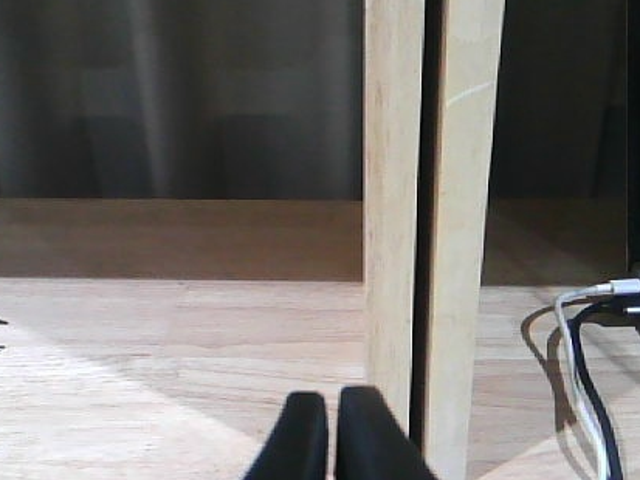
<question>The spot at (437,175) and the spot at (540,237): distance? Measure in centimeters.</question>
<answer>around 28.9 centimeters</answer>
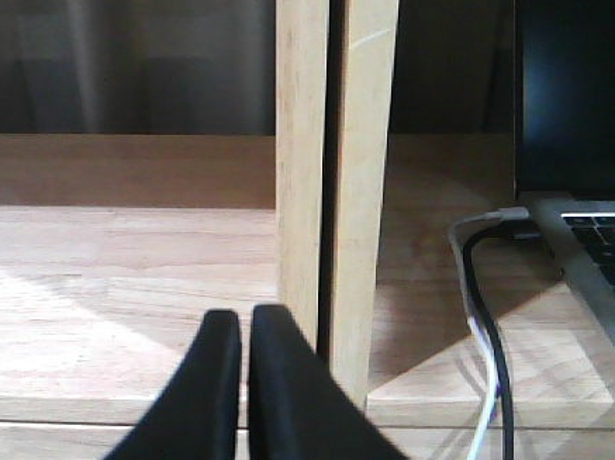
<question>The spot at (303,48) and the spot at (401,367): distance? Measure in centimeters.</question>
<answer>around 17.8 centimeters</answer>
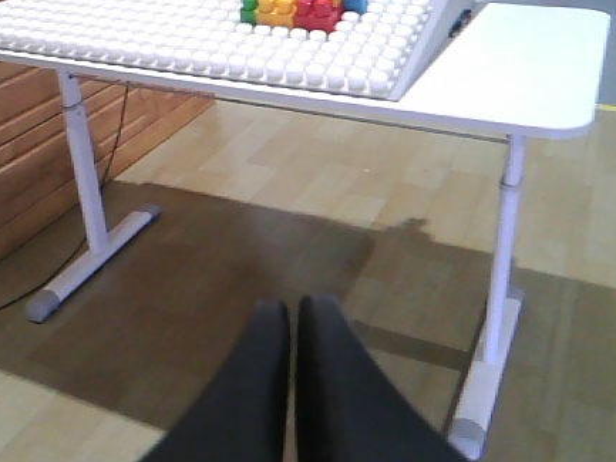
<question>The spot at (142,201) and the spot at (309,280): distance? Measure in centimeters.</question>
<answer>around 63.0 centimeters</answer>
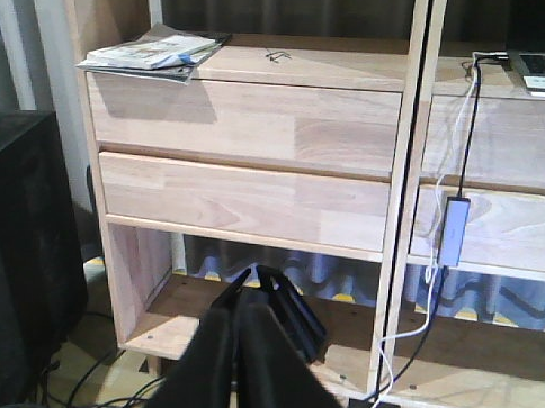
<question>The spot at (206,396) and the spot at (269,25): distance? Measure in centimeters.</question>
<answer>around 122.9 centimeters</answer>
